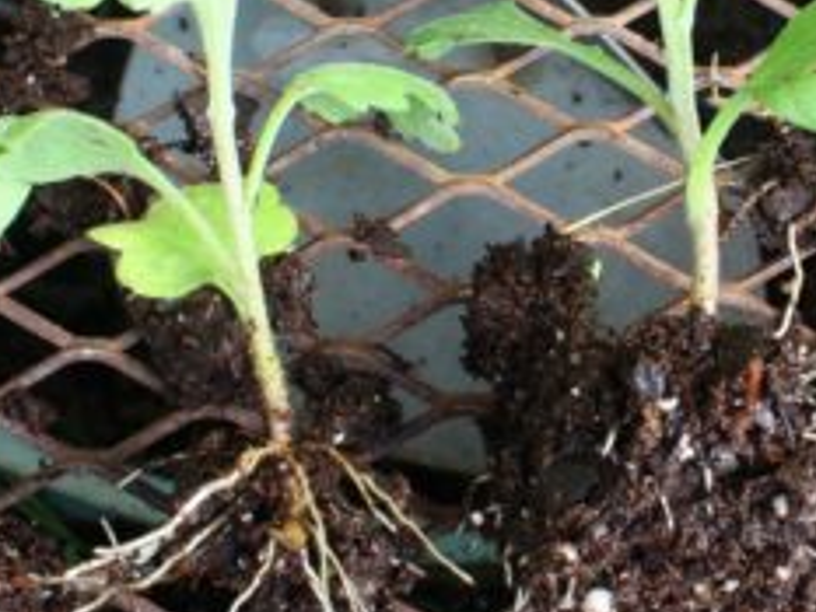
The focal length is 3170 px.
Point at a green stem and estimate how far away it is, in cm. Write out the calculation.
Location: (243, 218)
Endpoints: (211, 1), (278, 442)
Span in the image = sqrt((278 - 211)**2 + (442 - 1)**2) = 446 px
True span ~ 5.8 cm
Depth = focal length * true span / span in the image = 3170 * 5.8 / 446 = 41.2 cm
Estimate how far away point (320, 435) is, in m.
0.417
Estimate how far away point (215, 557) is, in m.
0.412
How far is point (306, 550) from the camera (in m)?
0.406
